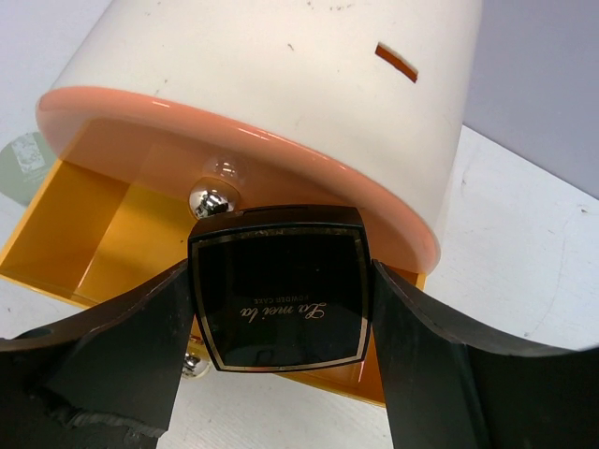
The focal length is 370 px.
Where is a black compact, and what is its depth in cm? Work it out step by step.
Location: (279, 288)
Edges: (193, 297), (369, 281)
Size in the image = sqrt((369 - 193)^2 + (297 - 281)^2) = 177 px
Real size: about 6.5 cm
Depth = focal length * real size / size in the image = 370 * 6.5 / 177 = 13.6 cm
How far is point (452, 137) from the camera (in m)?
0.18
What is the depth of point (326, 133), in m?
0.13
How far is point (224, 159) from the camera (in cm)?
14.1
